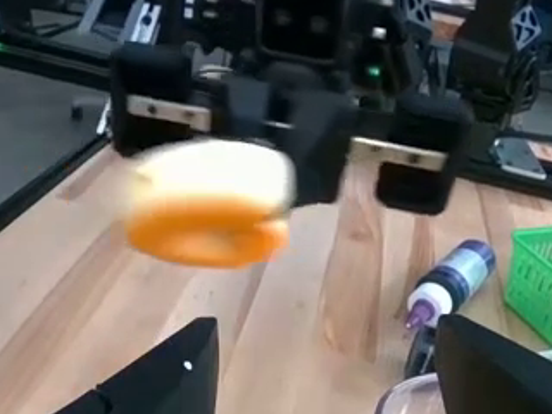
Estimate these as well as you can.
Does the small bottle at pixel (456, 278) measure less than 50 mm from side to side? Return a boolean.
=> True
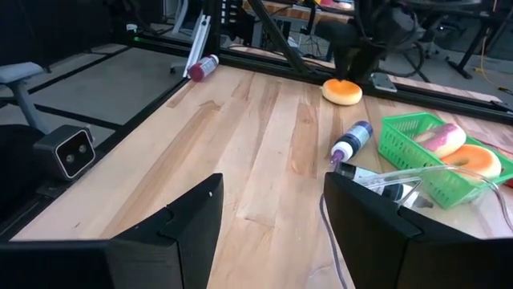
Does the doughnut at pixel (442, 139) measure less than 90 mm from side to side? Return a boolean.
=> True
